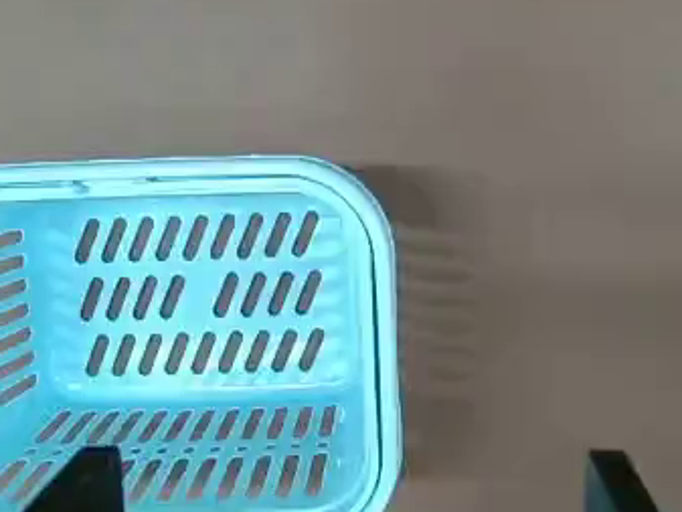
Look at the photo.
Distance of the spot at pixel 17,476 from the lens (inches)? Seen from the camera, the spot at pixel 17,476 lies at a depth of 21.9 inches.
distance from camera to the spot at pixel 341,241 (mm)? Relative to the camera, the spot at pixel 341,241 sits at a depth of 620 millimetres.
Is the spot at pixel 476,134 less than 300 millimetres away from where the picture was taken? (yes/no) No
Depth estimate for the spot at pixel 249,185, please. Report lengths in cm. Seen from the camera, the spot at pixel 249,185 lies at a depth of 44.6 centimetres.
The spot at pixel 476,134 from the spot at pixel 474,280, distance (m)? In the real scene, the spot at pixel 476,134 and the spot at pixel 474,280 are separated by 0.115 metres, point to point.
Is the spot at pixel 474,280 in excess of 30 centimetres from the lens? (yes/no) Yes
